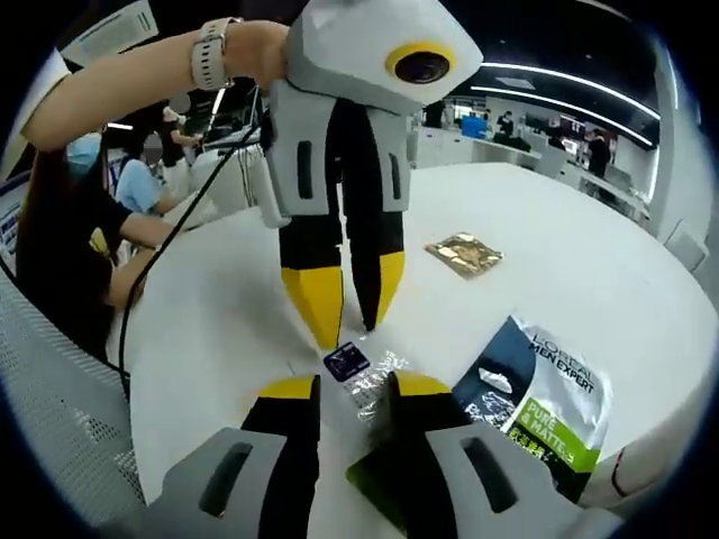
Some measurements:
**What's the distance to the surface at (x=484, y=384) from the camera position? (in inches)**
4.3 inches.

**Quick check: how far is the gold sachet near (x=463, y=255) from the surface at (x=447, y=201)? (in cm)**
16.4 centimeters.

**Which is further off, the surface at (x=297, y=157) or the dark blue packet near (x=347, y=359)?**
The dark blue packet near (x=347, y=359).

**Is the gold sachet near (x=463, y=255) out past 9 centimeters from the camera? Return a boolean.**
True

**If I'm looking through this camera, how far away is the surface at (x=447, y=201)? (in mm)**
347 millimeters.

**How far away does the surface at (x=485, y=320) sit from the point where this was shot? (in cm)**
15.0 centimeters.

